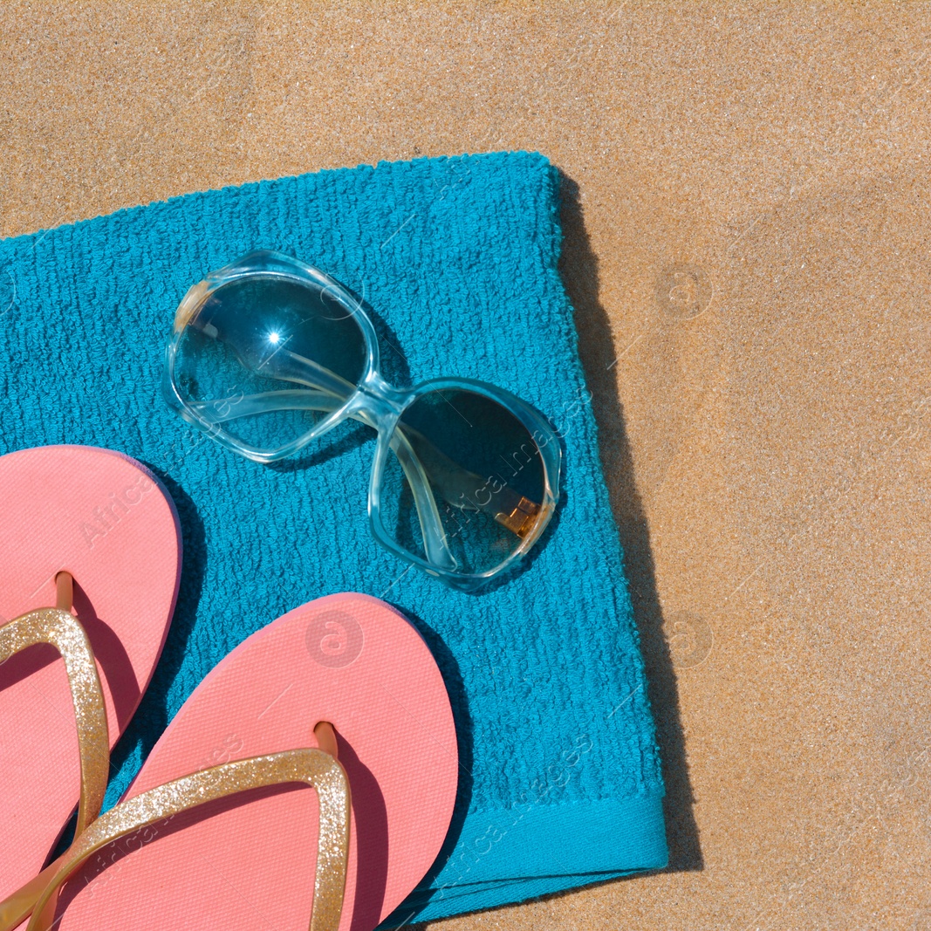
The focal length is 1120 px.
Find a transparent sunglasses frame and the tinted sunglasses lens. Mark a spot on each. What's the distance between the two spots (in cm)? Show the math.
Transparent sunglasses frame: at (359, 409), depth ≈ 37.1 cm
Tinted sunglasses lens: at (269, 359), depth ≈ 37.0 cm
Offset in the image plane ≈ 3.4 cm
Depth offset = 37.1 − 37.0 = 0.1 cm
Distance = √(offset in the image plane² + depth offset²) = √(3.4² + 0.1²) = 3.4 cm
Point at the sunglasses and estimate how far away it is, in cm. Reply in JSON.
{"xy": [332, 379], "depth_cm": 37.1}
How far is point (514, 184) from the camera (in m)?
0.387
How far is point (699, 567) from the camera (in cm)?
39.8
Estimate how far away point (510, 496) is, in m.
0.372
